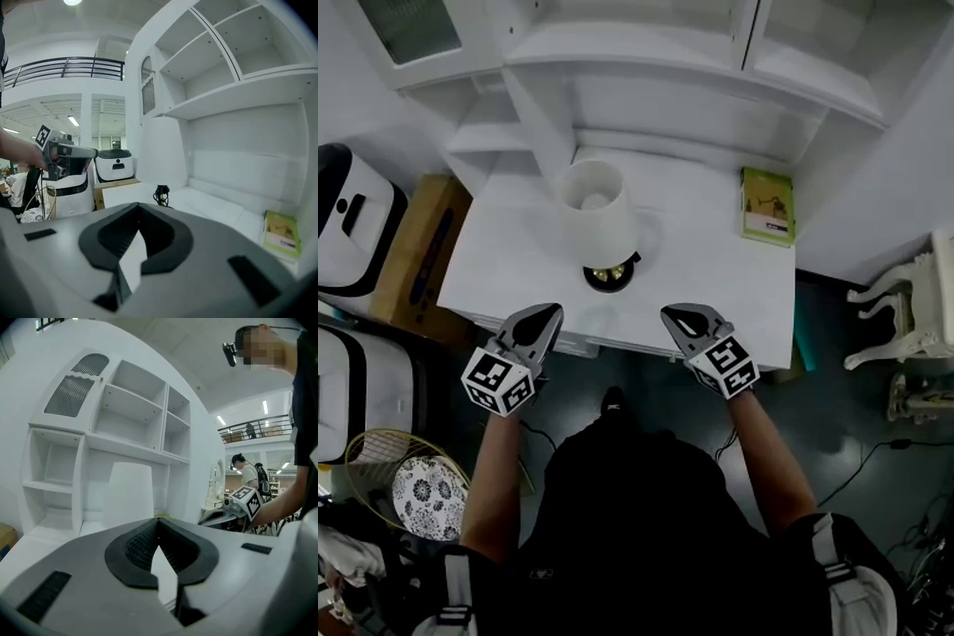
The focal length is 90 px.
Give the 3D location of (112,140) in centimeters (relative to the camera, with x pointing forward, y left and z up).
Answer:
(364.5, 199.2, 79.0)

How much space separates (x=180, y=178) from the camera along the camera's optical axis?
247 mm

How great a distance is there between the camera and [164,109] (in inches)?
20.33

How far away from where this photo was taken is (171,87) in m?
0.540

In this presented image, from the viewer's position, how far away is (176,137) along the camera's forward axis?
0.245 metres

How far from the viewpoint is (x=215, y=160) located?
1.802 feet

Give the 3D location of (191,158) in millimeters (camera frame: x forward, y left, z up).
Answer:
(690, -238, 2)

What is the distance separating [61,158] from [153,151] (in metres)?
0.259

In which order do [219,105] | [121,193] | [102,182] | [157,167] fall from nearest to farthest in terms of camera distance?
1. [157,167]
2. [219,105]
3. [121,193]
4. [102,182]

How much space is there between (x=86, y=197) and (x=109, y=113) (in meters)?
3.221

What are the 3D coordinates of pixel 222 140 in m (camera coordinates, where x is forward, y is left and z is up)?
(0.495, -0.370, 0.106)

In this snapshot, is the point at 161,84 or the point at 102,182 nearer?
the point at 161,84

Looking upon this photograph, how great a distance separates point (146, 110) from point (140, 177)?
1.850ft

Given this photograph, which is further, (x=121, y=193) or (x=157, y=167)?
(x=121, y=193)

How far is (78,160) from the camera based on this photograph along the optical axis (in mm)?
206

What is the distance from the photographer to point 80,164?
0.695 ft

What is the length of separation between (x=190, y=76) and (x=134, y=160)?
1.376 metres

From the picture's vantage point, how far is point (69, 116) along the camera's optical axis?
2254 millimetres

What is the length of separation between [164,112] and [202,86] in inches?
13.31

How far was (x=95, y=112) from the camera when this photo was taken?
2.739 meters

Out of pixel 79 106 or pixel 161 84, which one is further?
pixel 79 106

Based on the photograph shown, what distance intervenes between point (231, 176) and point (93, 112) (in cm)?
396.0

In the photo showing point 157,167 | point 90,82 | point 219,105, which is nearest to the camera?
point 157,167
